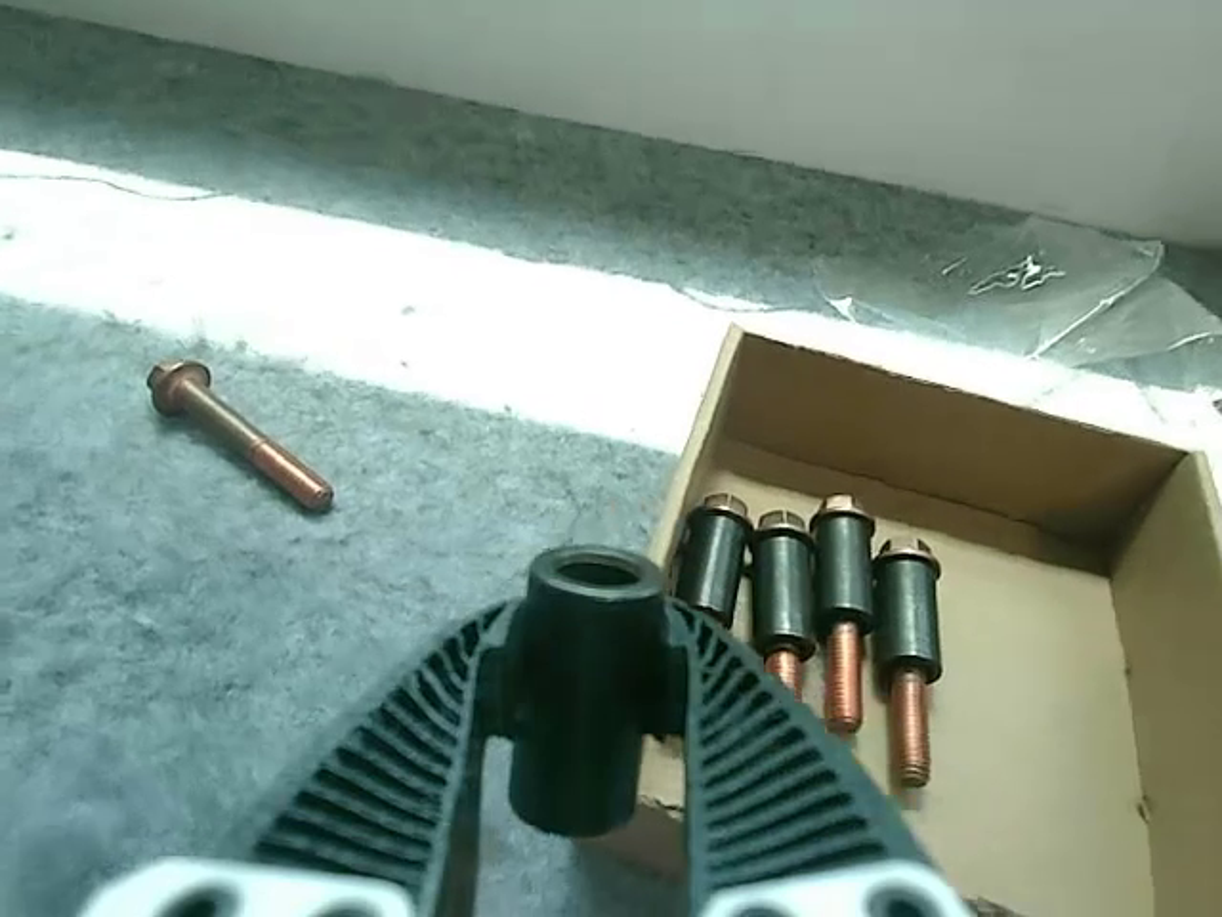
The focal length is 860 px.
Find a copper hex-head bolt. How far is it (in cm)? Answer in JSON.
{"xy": [180, 383], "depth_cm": 28.5}
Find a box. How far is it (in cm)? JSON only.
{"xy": [1072, 801], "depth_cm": 23.7}
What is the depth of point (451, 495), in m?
0.284
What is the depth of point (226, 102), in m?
0.430
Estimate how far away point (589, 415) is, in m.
0.316
